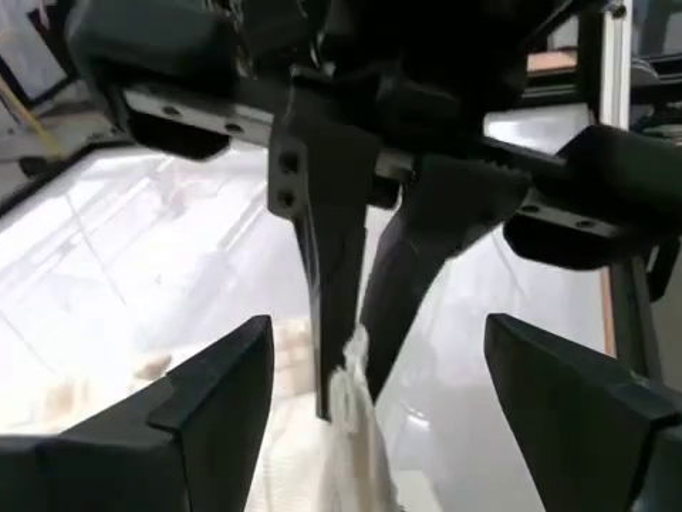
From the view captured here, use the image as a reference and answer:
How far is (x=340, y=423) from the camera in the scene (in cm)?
12.3

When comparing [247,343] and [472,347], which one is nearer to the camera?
[247,343]

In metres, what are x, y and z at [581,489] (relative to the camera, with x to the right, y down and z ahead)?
(0.038, 0.037, 0.072)

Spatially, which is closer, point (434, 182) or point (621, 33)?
point (434, 182)

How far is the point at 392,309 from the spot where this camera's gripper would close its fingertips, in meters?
0.03

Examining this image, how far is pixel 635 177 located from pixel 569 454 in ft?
0.33

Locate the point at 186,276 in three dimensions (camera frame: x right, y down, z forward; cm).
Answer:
(-13.7, 1.8, 40.7)

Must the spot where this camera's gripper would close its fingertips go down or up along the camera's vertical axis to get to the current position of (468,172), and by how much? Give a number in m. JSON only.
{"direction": "up", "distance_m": 0.044}

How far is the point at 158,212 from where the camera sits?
52.2cm

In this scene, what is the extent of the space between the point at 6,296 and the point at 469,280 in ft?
1.48

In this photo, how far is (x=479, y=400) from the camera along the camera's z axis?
0.25 m

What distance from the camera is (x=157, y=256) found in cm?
44.5

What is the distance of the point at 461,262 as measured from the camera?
0.34m

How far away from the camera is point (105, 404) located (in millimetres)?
305

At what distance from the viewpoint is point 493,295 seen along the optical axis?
0.31 m

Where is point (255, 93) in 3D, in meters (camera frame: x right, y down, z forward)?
(-0.026, -0.048, 0.136)

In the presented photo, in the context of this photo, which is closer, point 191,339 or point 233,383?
point 233,383

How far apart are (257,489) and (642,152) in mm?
227

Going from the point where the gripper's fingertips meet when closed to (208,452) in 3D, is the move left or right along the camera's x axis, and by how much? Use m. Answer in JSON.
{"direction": "left", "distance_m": 0.028}

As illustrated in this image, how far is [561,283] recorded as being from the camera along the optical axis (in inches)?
11.88

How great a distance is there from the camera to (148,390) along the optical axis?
0.07m

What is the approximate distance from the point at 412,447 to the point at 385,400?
0.03 m

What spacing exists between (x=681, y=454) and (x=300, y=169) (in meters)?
0.10

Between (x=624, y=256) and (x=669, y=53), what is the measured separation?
1.426 feet

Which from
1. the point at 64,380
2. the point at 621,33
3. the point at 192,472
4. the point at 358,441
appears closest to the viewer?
the point at 192,472

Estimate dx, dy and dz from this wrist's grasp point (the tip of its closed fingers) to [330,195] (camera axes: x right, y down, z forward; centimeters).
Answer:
(-1.2, -3.7, 2.0)

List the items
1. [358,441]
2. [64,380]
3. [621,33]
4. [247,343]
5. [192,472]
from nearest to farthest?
[192,472] < [247,343] < [358,441] < [64,380] < [621,33]
